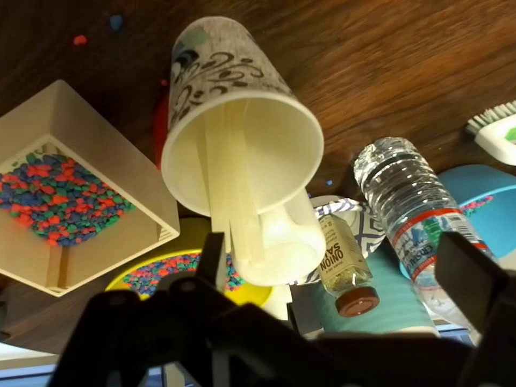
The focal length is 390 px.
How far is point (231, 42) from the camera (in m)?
0.235
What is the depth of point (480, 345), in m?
0.084
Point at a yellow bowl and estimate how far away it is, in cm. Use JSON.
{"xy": [195, 226], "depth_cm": 38.2}
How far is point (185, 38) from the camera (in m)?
0.259
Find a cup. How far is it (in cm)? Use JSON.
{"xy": [224, 73], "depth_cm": 20.2}
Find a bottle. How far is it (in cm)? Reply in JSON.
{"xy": [343, 267], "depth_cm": 40.3}
